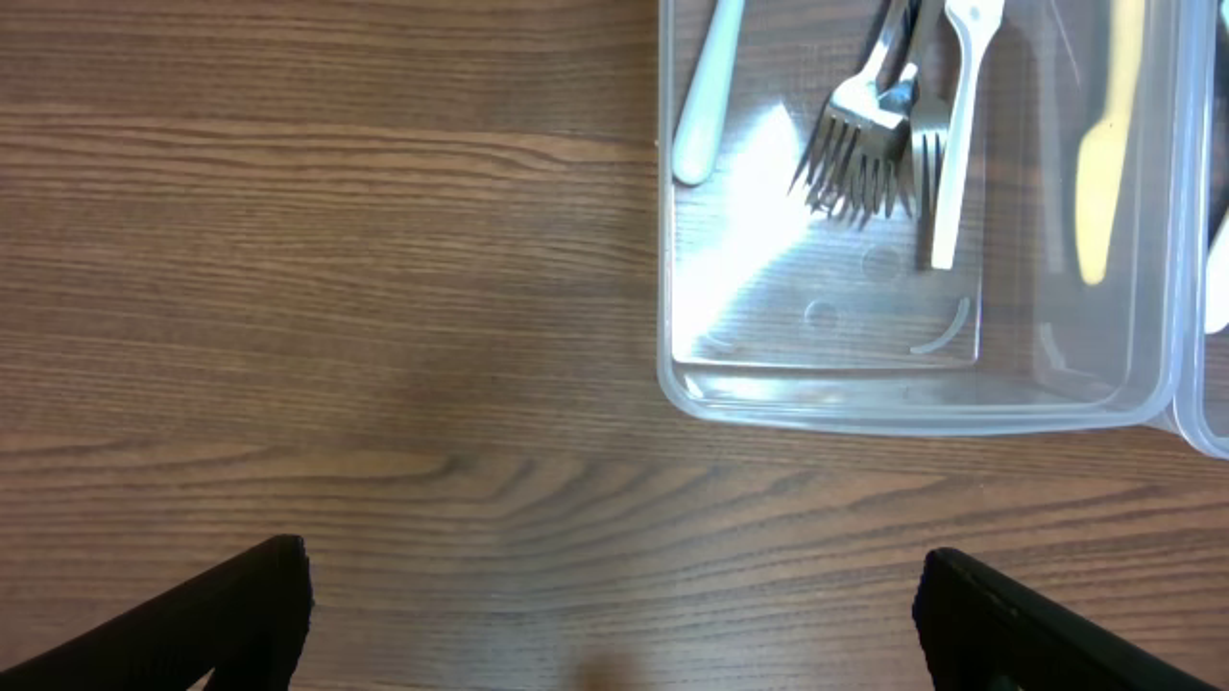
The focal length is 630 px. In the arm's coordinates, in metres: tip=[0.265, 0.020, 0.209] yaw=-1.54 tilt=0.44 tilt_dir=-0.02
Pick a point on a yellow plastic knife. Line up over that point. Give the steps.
Yellow plastic knife: pixel (1103, 146)
Going straight down, the gripper lands at: (605, 407)
Offset right in the image ≈ 0.245 m
Offset up in the image ≈ 0.132 m
Image right, in the arm's axes = (cos(yaw), sin(yaw)) = (cos(-1.54), sin(-1.54)) = (0.031, -1.000)
Image up, in the arm's axes = (-sin(yaw), cos(yaw)) = (1.000, 0.031)
Move = offset right × image right + offset up × image up = 0.245 × (0.031, -1.000) + 0.132 × (1.000, 0.031) = (0.140, -0.241) m
Goal = tip + move = (0.265, 0.020) + (0.140, -0.241) = (0.405, -0.221) m
Length of the move = √(0.140² + (-0.241)²) = 0.279 m
Lined up already (within 0.02 m)? 0.279 ≥ 0.02, so no
